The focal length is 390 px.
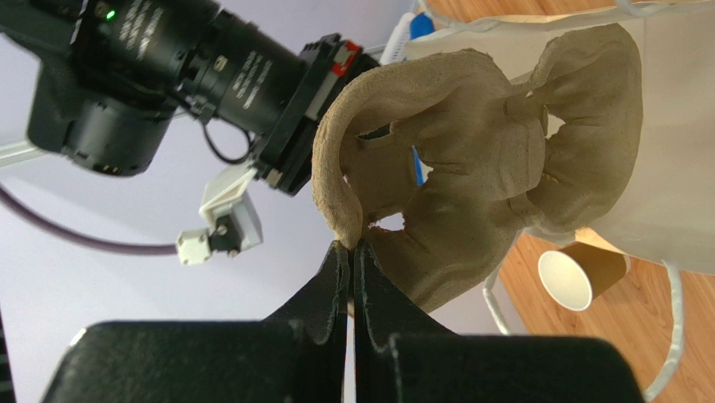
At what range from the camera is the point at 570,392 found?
30mm

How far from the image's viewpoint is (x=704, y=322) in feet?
1.538

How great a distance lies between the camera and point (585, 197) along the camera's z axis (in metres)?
0.167

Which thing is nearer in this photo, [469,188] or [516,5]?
[469,188]

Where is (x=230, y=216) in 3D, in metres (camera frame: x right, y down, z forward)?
(-0.083, 0.010, 0.252)

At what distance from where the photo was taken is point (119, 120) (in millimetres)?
218

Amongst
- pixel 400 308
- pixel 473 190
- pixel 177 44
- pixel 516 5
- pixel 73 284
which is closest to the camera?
pixel 400 308

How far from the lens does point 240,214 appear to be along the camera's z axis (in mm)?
255

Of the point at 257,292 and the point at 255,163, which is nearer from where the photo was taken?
the point at 255,163

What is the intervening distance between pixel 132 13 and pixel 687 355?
0.695m

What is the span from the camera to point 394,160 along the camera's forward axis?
15.9cm

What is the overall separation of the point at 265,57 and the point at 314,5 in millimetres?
631

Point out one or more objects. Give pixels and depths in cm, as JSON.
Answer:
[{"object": "cardboard tray", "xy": [470, 161], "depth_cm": 15.8}]

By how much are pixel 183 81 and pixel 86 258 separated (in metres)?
0.680

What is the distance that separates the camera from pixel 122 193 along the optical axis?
2.537ft

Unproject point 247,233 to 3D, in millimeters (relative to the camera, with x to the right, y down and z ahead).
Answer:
(-74, 22, 260)

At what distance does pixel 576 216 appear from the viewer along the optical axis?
0.548ft

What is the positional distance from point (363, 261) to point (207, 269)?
726 mm
